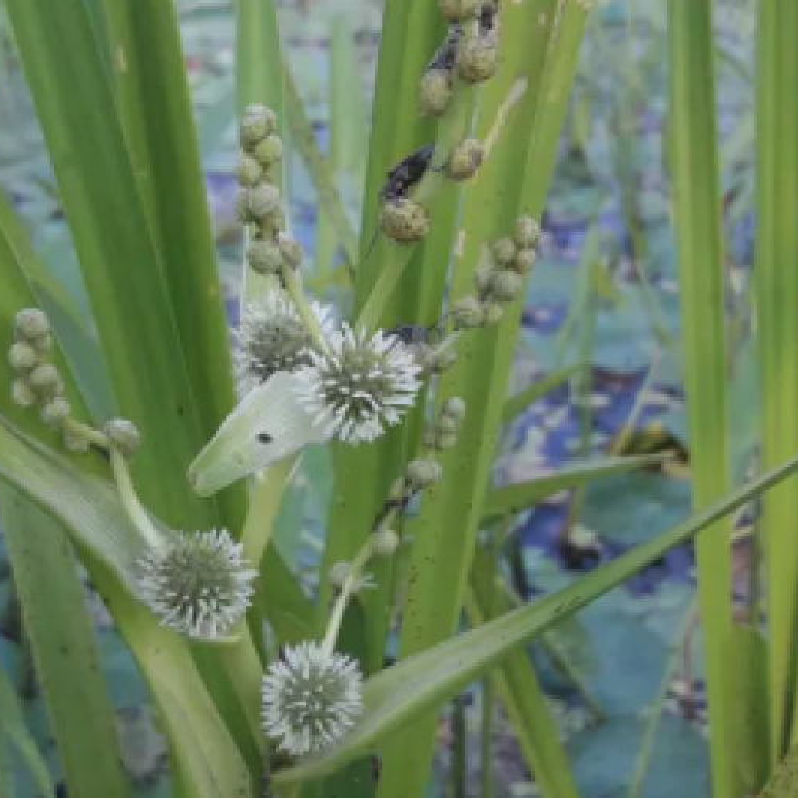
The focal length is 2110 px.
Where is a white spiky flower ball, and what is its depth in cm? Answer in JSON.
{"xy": [358, 384], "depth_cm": 32.6}
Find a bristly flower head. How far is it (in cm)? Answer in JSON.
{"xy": [197, 582], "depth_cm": 34.1}
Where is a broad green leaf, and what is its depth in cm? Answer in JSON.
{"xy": [562, 483], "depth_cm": 50.1}
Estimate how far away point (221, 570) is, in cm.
34.3
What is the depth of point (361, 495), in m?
0.424
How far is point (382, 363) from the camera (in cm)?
32.8
